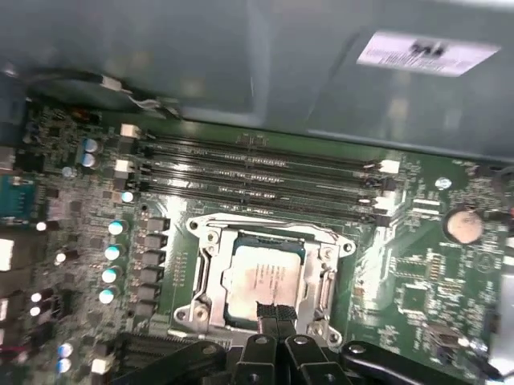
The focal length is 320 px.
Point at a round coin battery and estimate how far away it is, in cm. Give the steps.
Pixel: (464, 226)
Endpoints: (452, 213), (478, 239)
Apparent size = √((478 - 452)² + (239 - 213)²) = 37 px
Real size ≈ 2.2 cm
Distance = focal length · real size / apparent size = 320 · 2.2 / 37 = 19.0 cm
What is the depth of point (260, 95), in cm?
14.0
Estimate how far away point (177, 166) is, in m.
0.197
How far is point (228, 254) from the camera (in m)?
0.191
